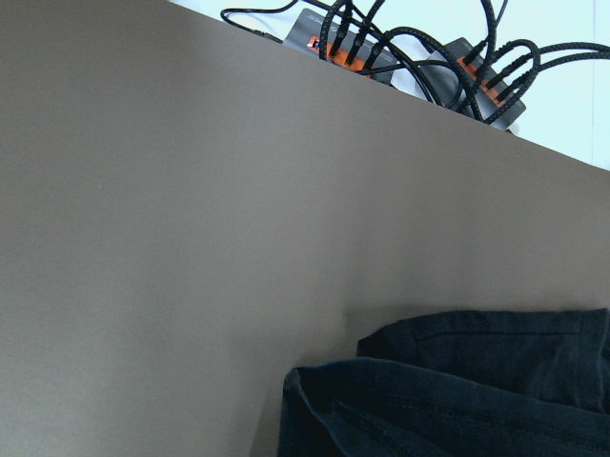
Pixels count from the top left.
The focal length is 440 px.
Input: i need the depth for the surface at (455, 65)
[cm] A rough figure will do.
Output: about 33cm
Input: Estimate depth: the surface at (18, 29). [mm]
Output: about 262mm
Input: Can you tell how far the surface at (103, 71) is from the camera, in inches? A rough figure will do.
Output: about 11in
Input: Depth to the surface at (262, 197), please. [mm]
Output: about 273mm
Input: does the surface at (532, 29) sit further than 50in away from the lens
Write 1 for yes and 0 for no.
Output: 0
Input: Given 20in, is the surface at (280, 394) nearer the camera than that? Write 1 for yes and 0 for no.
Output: 1
